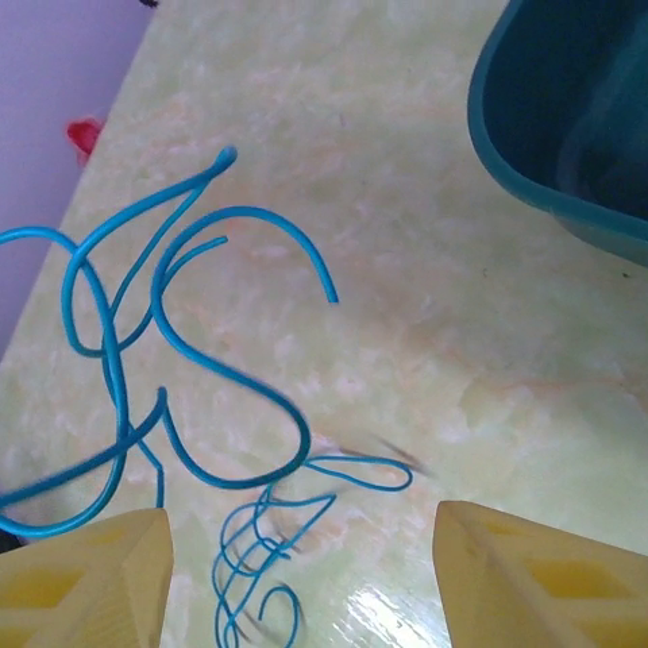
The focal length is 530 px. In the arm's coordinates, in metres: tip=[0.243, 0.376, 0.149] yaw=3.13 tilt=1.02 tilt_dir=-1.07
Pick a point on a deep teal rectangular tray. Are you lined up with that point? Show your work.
Deep teal rectangular tray: at (596, 93)
Spot straight below the gripper: (533, 534)
Gap right in the picture ≈ 0.058 m
Gap up in the picture ≈ 0.160 m
Picture right, in the arm's axes = (cos(yaw), sin(yaw)) = (cos(3.13), sin(3.13)) = (-1.000, 0.012)
Picture up, in the arm's axes = (-sin(yaw), cos(yaw)) = (-0.012, -1.000)
Move = gap right × picture right + gap up × picture up = 0.058 × (-1.000, 0.012) + 0.160 × (-0.012, -1.000) = (-0.060, -0.159) m
Goal = tip + move = (0.243, 0.376) + (-0.060, -0.159) = (0.183, 0.217) m
Length of the move = √((-0.060)² + (-0.159)²) = 0.170 m
Lined up (within 0.02 m)? 0.170 ≥ 0.02, so no
